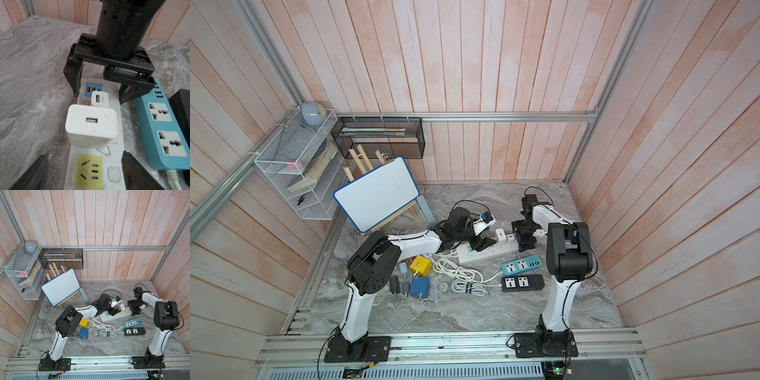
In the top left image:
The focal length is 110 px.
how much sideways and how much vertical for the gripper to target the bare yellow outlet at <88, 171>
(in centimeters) right 0.5 centimetres and down 5.3 centimetres
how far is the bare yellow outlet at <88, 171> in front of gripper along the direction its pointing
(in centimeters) 1.9 centimetres
